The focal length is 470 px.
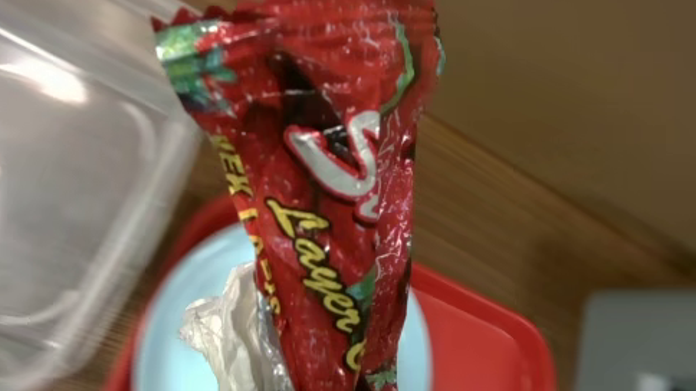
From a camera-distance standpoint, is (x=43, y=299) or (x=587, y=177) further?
(x=587, y=177)

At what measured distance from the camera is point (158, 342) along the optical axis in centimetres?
25.9

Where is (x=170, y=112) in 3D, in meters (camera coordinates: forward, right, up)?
(0.299, -0.115, 0.053)

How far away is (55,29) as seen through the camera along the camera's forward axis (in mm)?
272

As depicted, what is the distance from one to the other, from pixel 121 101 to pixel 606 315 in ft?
1.326

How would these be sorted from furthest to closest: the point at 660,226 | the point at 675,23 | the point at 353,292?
the point at 660,226 > the point at 675,23 > the point at 353,292

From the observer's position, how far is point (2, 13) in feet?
0.884

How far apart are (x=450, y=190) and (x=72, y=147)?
0.275m

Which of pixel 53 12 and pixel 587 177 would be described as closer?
pixel 53 12

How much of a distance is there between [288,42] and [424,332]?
0.296 m

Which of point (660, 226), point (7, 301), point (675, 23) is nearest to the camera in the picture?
point (7, 301)

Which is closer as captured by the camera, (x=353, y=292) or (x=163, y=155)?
(x=353, y=292)

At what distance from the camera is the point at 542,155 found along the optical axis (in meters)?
0.402

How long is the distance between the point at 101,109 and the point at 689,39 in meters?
0.348

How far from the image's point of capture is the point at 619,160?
376mm

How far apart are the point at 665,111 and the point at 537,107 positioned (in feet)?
0.262

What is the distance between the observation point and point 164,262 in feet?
0.921

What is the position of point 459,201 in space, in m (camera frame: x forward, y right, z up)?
(0.388, 0.091, -0.006)

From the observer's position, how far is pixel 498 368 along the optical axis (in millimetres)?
357

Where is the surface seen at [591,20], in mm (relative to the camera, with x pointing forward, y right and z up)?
(281, 142, 102)

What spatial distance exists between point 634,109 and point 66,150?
37.1cm

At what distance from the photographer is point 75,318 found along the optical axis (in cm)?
25.1

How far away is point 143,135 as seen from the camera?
11.55 inches
